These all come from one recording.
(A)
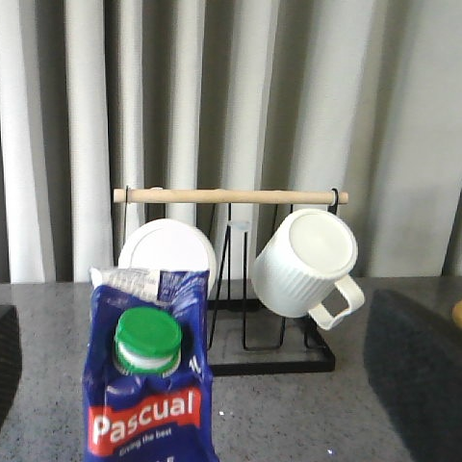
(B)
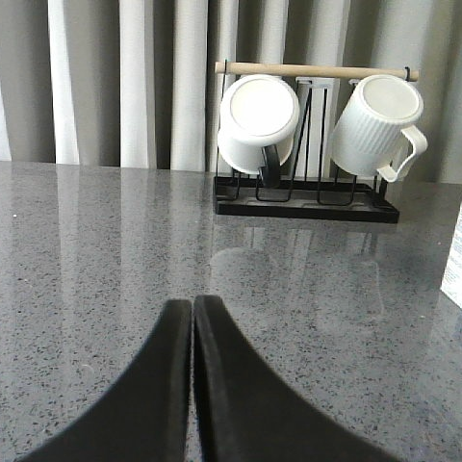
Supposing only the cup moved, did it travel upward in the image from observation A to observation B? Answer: yes
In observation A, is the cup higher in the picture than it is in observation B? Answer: no
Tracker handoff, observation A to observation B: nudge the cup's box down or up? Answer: up
